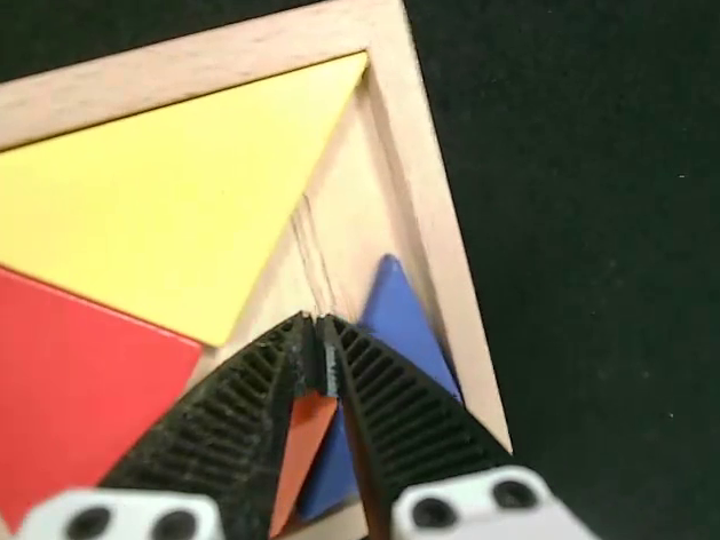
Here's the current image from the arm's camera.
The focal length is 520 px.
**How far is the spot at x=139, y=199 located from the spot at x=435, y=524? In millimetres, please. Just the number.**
82

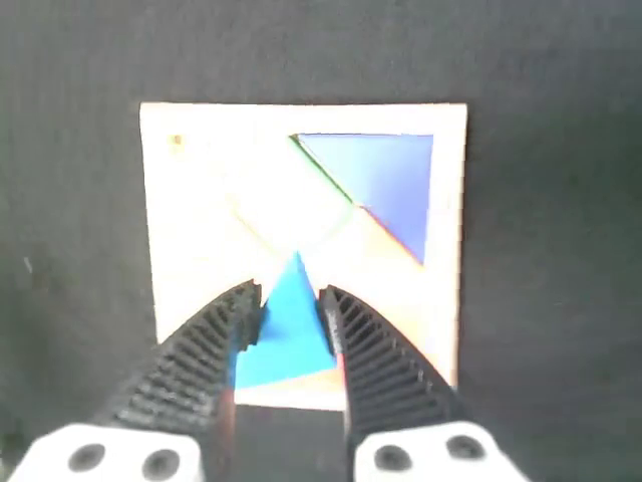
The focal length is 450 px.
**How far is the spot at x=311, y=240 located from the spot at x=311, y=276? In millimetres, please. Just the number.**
15

